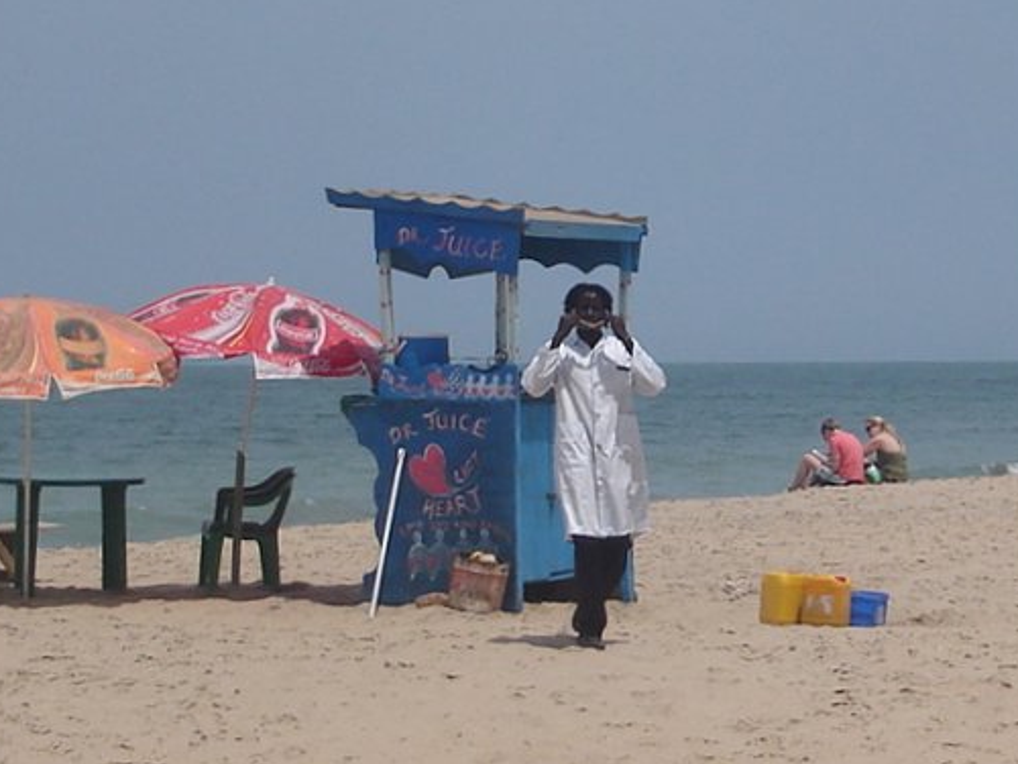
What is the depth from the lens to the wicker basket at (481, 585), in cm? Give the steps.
Edge pixels: (448, 582), (508, 582)
Actual size across the view ≈ 29.7 cm
Size in pixels = 508 − 448 = 60 px
Focal length ≈ 3790 px
Depth = focal length × actual size ÷ size in pixels = 3790 × 29.7 ÷ 60 = 1876.0 cm
